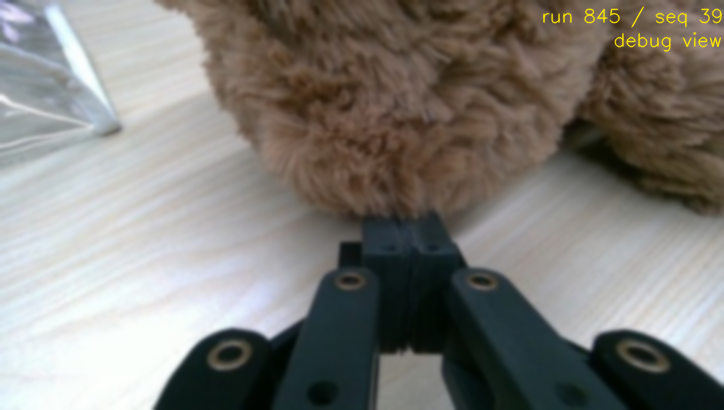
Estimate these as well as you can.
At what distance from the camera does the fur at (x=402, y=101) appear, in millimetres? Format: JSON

{"estimate_mm": 90}

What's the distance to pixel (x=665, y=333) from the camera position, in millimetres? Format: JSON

{"estimate_mm": 117}

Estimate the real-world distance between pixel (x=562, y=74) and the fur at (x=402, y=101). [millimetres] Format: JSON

{"estimate_mm": 41}

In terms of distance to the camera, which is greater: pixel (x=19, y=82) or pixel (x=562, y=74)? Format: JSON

{"estimate": "pixel (x=19, y=82)"}

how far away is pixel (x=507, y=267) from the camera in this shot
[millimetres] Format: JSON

{"estimate_mm": 135}

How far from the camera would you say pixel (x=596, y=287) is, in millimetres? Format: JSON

{"estimate_mm": 128}

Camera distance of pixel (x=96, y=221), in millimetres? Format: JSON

{"estimate_mm": 152}

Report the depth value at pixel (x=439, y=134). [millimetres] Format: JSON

{"estimate_mm": 93}

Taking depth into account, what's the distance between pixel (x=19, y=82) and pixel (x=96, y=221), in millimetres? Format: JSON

{"estimate_mm": 71}

